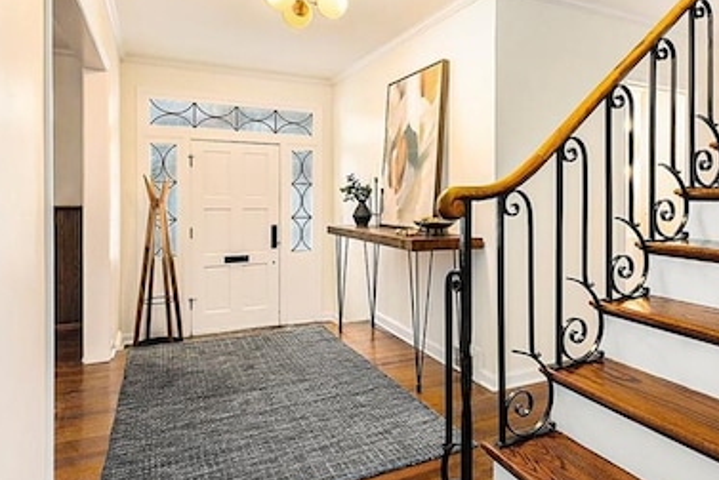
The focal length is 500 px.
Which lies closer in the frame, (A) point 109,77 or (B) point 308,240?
(A) point 109,77

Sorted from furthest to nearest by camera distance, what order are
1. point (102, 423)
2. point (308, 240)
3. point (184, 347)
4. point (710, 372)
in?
point (308, 240) → point (184, 347) → point (102, 423) → point (710, 372)

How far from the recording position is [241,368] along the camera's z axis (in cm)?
384

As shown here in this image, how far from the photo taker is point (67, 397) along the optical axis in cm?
345

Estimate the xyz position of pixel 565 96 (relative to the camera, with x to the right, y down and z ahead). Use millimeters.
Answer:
(1456, -1016, 3309)

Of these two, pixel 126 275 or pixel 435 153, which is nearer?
pixel 435 153

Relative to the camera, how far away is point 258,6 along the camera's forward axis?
11.5 ft

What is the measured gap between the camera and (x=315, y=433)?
2.75m

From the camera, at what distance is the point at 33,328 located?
5.71 ft

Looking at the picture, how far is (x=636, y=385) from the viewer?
158cm

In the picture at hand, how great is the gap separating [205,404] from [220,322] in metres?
1.91

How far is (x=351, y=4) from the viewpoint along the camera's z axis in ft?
11.4

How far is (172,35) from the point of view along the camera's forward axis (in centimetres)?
417

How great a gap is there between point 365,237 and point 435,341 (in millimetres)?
969

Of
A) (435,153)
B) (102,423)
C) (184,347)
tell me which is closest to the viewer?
(102,423)

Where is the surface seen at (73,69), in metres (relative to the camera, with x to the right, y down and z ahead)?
(-2.50, -1.55, 4.67)

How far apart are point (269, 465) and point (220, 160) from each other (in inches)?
128

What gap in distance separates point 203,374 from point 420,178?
6.88 ft

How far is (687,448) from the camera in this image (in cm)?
128

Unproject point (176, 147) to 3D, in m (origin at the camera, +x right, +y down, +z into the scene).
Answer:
(-1.67, -0.89, 4.86)

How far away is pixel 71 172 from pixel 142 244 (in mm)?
900

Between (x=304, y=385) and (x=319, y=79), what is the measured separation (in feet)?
10.8

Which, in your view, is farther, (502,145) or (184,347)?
(184,347)
